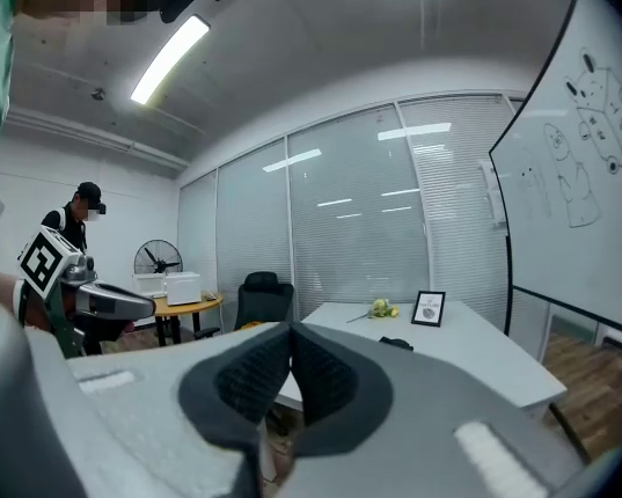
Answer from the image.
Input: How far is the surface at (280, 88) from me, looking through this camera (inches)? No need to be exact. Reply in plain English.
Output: The camera sees the surface at (280, 88) at a depth of 69 in.
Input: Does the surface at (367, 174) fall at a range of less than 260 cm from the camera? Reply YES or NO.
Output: YES
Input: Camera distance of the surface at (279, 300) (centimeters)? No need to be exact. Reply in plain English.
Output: The estimated depth of the surface at (279, 300) from the camera is 149 cm.
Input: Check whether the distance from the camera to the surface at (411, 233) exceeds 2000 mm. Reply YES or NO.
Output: NO
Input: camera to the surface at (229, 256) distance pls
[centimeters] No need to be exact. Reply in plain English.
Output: From the lens, the surface at (229, 256) is about 198 cm away.
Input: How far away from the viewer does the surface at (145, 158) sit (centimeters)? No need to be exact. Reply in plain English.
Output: Seen from the camera, the surface at (145, 158) lies at a depth of 187 cm.
